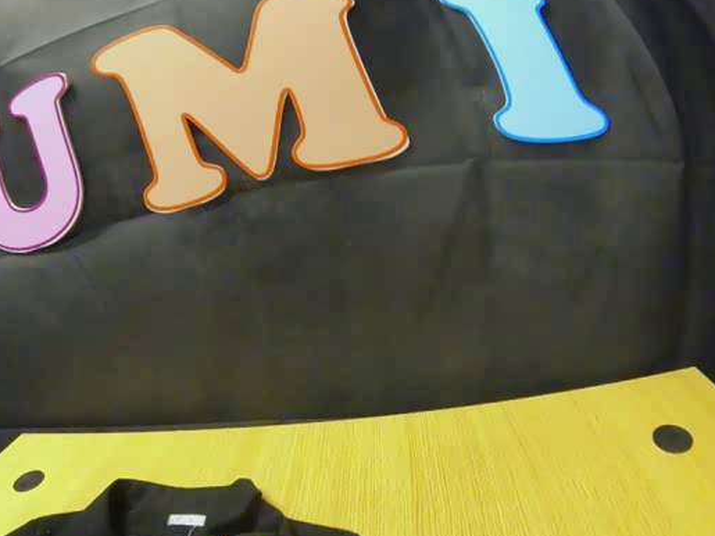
Okay, the point at column 3, row 422 versus the point at column 204, row 68: which one's closer to the camera?
The point at column 204, row 68.

Okay, the point at column 29, row 263 versus the point at column 406, row 432: which one's closer to the camera?
The point at column 406, row 432.

Please tell me the depth of the point at column 421, row 189 as seen from the camera. (Unit: metres) A rough figure will do.
0.58 metres.

Where along the depth axis is the point at column 121, row 70, counting from the camera in metres? A rough figure will do.
0.54 metres.

In this picture, how far from the camera is the point at column 482, row 240 in metres? A rough figure will do.
0.59 metres.

